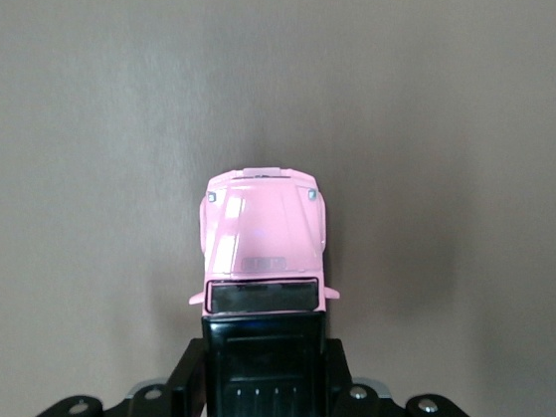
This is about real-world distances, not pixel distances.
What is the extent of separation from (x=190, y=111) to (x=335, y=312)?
0.111 m

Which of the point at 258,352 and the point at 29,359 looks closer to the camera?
the point at 258,352

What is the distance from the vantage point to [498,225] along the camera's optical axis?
0.177 metres

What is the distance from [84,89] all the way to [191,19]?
55 mm

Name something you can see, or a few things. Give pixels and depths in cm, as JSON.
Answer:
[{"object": "jeep", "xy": [262, 238], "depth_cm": 14.2}]

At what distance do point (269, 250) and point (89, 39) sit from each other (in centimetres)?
11.8

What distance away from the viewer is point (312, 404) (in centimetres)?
13.3

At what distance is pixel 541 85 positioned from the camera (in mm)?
174

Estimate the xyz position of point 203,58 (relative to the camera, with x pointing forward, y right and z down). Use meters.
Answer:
(0.167, -0.032, -0.065)

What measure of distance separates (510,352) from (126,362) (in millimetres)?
181

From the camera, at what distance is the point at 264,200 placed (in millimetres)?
143

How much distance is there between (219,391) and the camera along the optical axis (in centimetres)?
13.2

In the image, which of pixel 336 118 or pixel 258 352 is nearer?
pixel 258 352

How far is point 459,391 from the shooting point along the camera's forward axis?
0.594 feet

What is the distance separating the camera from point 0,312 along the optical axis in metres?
0.170

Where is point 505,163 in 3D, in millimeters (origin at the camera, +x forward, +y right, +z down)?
(175, 106, -21)

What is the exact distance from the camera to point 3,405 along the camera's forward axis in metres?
0.173
